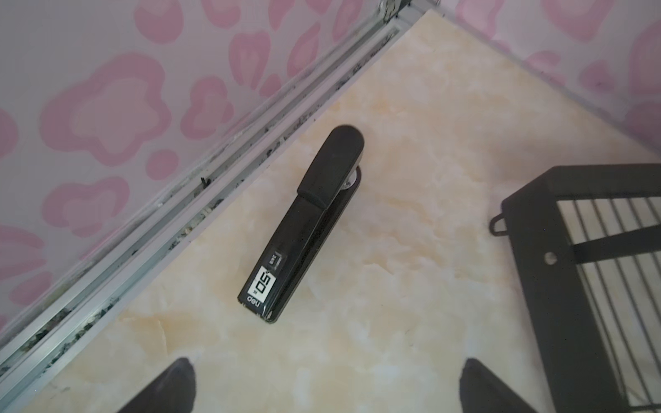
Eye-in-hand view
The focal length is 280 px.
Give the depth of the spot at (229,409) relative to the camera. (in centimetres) From the viewpoint of this photo, the spot at (229,409) is 19.3 cm away.
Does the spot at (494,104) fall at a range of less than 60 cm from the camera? Yes.
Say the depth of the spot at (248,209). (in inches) Along the camera's viewing axis, the spot at (248,209) is 9.7 in out.
